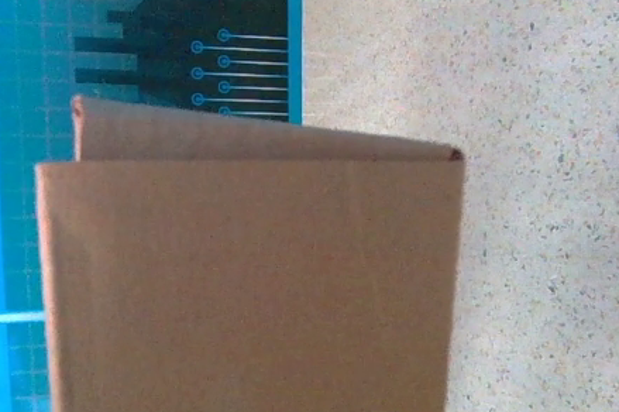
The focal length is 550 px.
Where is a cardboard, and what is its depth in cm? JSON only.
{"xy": [248, 277], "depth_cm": 5.8}
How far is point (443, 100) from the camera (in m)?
0.42
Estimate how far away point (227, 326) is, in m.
0.06
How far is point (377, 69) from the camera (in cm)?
52.3
